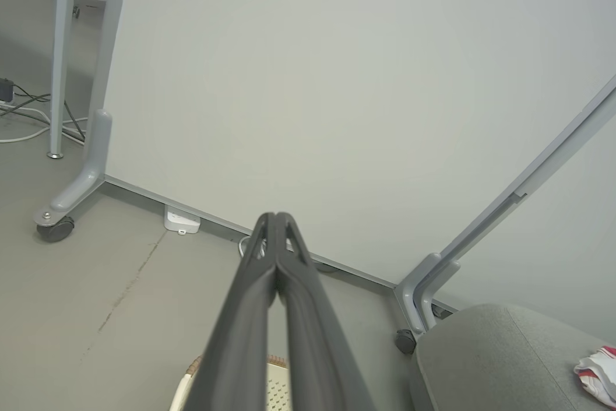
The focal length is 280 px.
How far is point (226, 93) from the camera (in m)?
0.61
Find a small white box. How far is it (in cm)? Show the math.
Pixel: (181, 222)
Edge pixels: (165, 216), (198, 229)
Size in the image = sqrt((198 - 165)^2 + (229 - 216)^2) = 35 px
Physical size ≈ 9.5 cm
Distance from the camera = focal length * physical size / size in the image = 280 * 9.5 / 35 = 76.0 cm
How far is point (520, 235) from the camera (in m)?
0.80
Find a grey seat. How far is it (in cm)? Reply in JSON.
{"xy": [497, 356], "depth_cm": 49.4}
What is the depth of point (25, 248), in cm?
55.7
